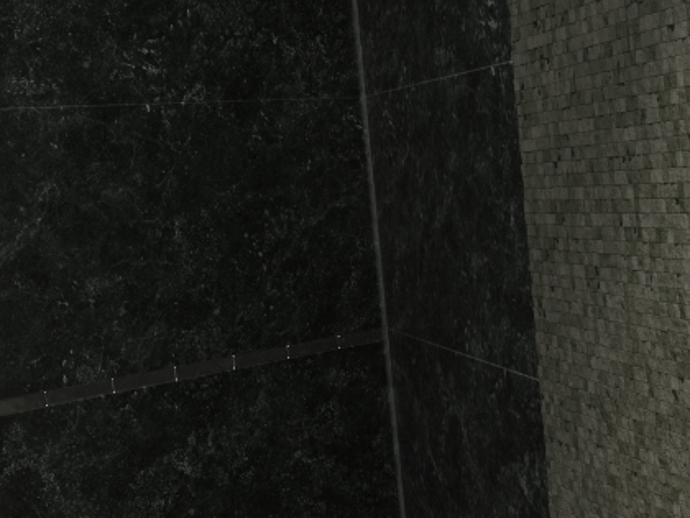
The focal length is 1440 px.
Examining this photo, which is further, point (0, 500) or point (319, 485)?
point (319, 485)

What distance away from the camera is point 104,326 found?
3010 mm

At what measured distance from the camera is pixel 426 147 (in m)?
3.00

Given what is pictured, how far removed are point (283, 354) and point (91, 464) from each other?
0.52m

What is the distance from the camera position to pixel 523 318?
253cm

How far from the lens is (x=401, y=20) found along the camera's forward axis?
3.08 m

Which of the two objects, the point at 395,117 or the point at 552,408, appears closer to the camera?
the point at 552,408

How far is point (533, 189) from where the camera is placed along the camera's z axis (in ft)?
7.90

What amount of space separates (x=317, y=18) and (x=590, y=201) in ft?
4.43

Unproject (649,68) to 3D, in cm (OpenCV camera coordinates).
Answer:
(41, -26, 193)

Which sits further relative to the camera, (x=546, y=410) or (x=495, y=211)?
(x=495, y=211)

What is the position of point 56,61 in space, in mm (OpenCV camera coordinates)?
(-551, -380, 2954)

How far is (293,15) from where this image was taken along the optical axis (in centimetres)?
332

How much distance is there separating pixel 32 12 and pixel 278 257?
74 cm

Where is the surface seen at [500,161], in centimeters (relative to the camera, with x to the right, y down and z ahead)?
(28, -17, 257)

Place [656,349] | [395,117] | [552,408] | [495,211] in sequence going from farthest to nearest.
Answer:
[395,117] > [495,211] > [552,408] > [656,349]

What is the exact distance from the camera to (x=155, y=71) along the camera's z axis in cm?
310

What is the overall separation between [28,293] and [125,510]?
492mm

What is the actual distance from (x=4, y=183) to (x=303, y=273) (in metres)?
0.73

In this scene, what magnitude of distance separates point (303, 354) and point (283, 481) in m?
0.29

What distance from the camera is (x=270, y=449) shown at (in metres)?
3.27

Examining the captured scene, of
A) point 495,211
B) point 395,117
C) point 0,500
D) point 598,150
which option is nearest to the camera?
point 598,150

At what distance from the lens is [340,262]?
134 inches
